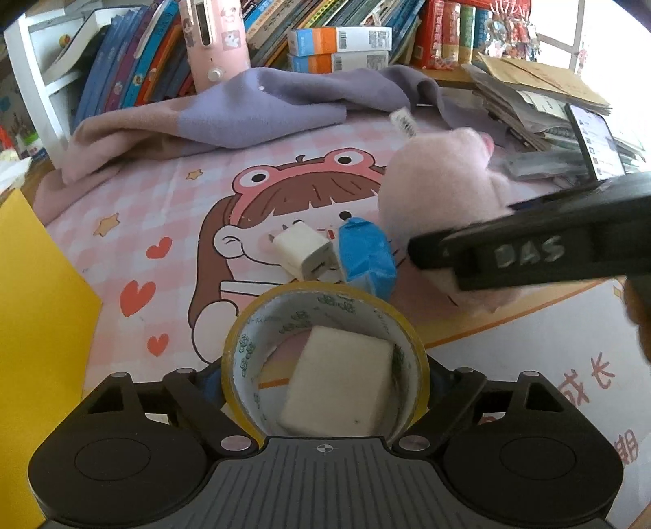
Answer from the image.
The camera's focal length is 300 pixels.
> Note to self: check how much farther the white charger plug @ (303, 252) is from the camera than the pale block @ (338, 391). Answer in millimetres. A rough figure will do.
54
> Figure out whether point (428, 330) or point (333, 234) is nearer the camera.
point (428, 330)
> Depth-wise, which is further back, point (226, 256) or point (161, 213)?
point (161, 213)
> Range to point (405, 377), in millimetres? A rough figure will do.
123
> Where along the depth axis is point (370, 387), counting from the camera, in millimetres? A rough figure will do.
124
